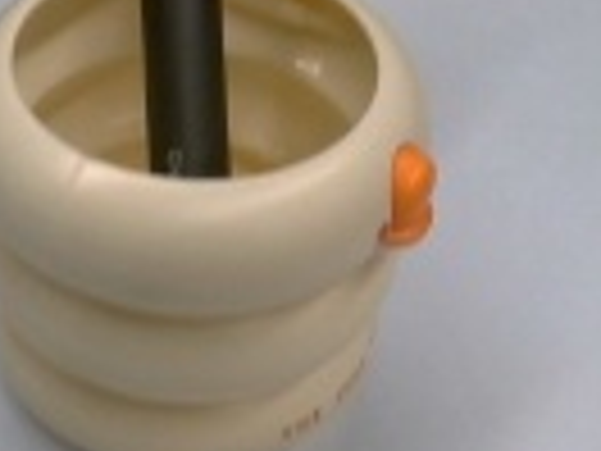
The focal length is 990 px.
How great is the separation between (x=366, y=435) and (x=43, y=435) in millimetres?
84

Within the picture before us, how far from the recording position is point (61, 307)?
20.2 centimetres

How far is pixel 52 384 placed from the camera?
22.7cm

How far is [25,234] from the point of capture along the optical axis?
18.8cm

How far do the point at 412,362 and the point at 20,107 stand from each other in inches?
5.54

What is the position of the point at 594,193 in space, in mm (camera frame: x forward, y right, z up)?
(339, 93, 11)

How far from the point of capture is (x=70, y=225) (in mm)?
182

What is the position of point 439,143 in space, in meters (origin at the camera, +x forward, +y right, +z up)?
(0.347, 0.045, 0.028)

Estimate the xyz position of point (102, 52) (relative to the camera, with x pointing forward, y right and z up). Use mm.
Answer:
(245, -51, 44)

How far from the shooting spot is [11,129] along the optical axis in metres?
0.186

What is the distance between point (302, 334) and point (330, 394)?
3.8 cm

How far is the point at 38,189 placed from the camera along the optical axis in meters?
0.183

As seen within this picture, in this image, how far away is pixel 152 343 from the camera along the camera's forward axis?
203 millimetres

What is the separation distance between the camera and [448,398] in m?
0.277

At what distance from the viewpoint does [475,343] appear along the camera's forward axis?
0.291m

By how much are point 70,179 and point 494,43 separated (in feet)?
0.803
